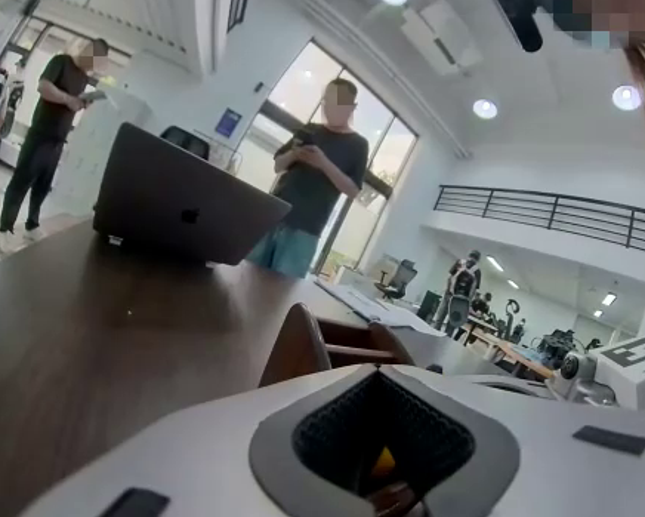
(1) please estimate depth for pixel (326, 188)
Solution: About 114.7 cm from the camera.
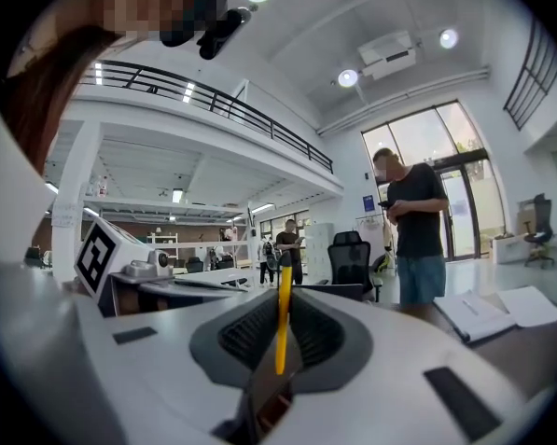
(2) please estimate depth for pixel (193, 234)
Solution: About 569.1 cm from the camera.
